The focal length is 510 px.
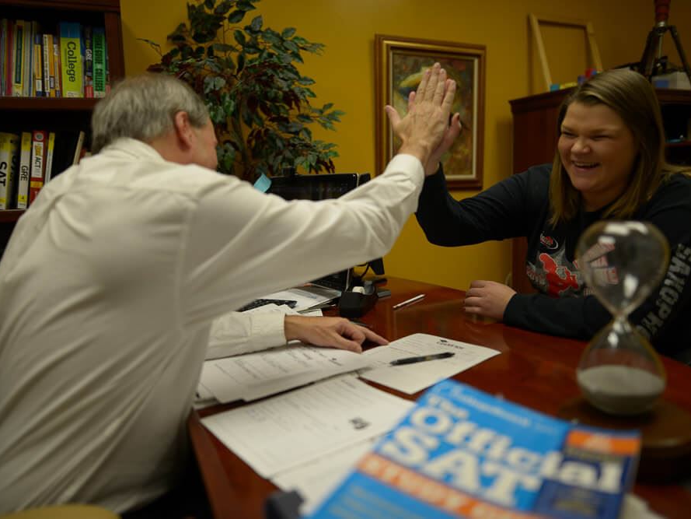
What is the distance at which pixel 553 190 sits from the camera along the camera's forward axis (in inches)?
61.2

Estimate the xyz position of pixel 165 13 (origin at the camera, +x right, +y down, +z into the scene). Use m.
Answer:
(-0.88, -1.19, 2.45)

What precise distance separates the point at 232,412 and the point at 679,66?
3.83 metres

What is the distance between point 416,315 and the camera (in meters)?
1.42

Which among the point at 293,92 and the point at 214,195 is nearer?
the point at 214,195

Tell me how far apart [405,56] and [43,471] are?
2735 mm

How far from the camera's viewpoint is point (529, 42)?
10.7ft

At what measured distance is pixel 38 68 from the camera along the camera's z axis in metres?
2.00

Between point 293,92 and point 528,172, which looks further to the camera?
point 293,92

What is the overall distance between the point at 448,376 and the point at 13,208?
1936mm

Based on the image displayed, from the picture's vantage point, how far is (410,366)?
0.99 metres

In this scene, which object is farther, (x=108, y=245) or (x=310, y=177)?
(x=310, y=177)

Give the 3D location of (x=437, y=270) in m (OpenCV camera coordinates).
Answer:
(0.59, 0.07, 3.23)

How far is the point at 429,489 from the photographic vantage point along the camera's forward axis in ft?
1.54

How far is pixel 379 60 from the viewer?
2844 mm

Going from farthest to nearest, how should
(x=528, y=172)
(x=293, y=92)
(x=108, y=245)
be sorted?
(x=293, y=92) > (x=528, y=172) > (x=108, y=245)

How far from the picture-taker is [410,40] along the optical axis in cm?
291

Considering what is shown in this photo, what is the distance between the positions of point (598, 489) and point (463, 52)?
3001 mm

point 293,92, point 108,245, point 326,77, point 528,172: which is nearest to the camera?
point 108,245

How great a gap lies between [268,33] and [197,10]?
35cm

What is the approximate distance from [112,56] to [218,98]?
17.1 inches

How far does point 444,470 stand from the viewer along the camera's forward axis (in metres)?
0.49

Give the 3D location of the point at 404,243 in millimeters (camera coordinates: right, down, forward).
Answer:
(361, -95, 3089)
